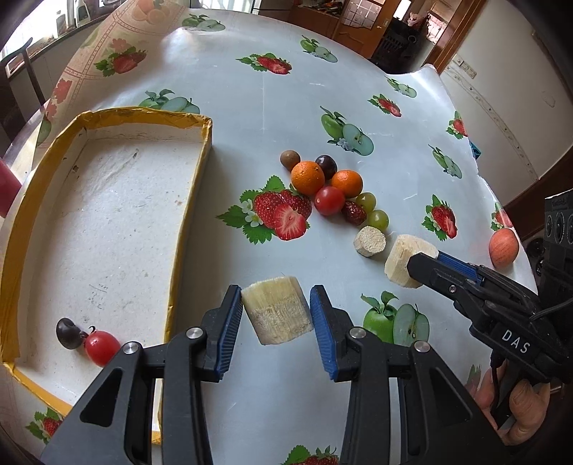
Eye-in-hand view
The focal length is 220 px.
the tomato at pixel 329,200 width, estimated (millimeters):
29
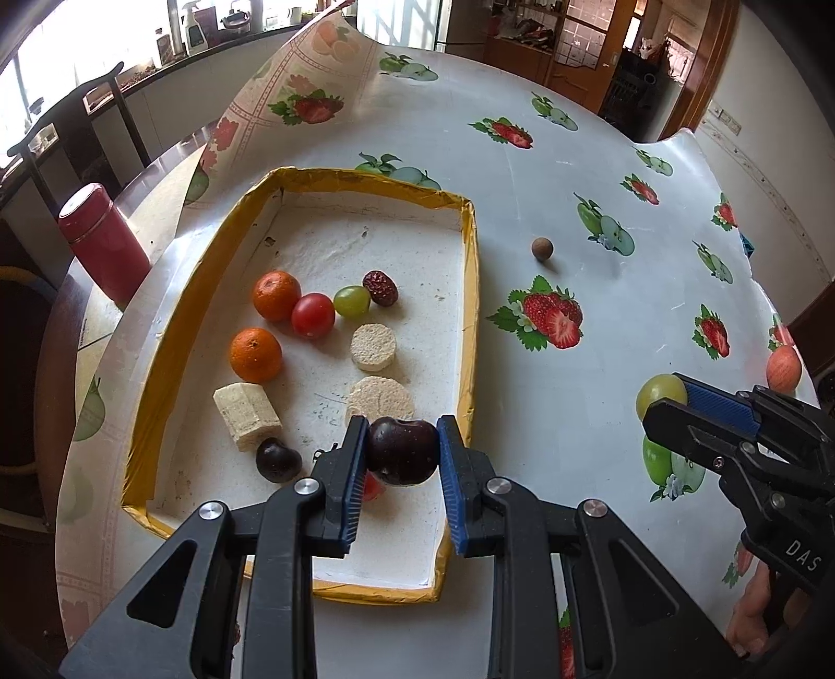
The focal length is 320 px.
the red tomato at pixel 314,314 width, estimated (millimeters):
30
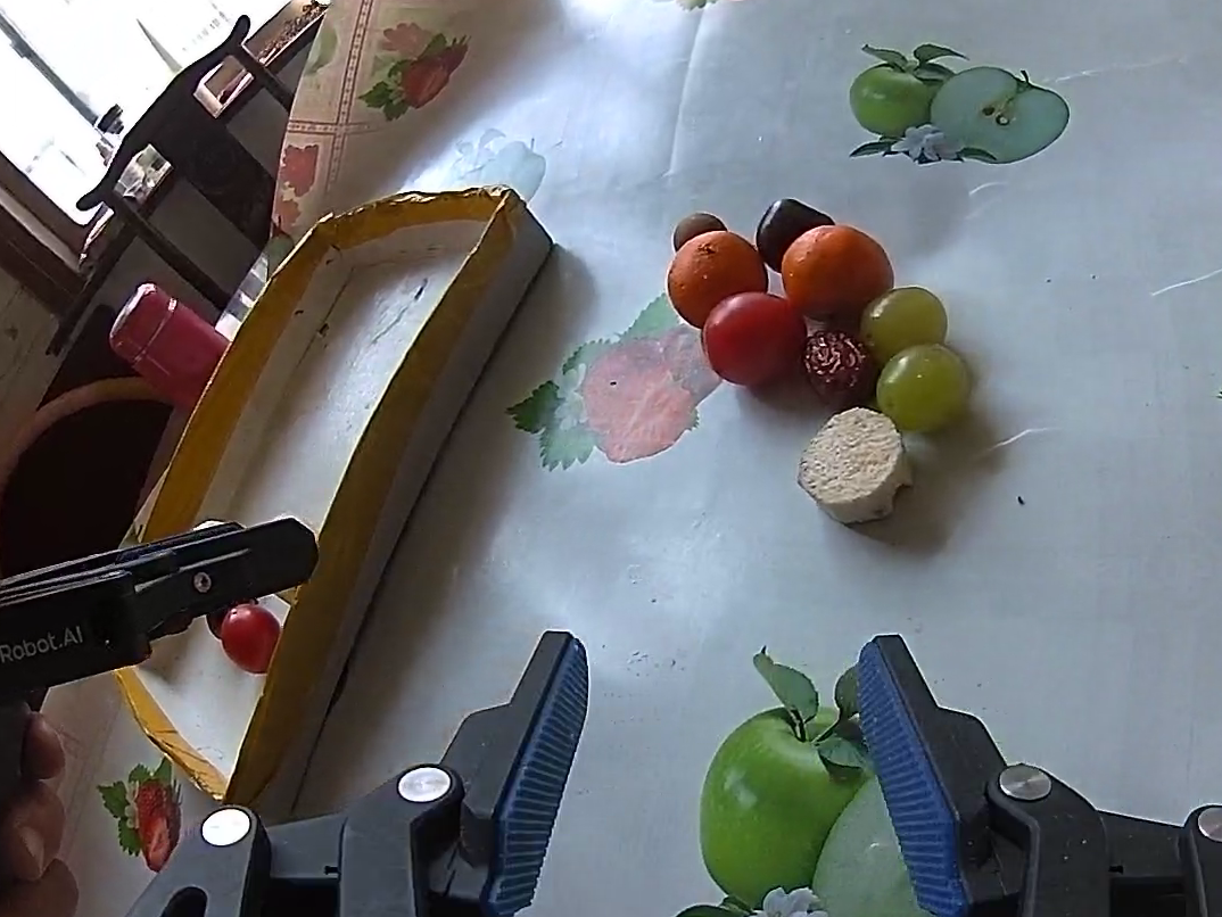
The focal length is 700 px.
the red cherry tomato at pixel 751,331 width, estimated (millimeters):
33
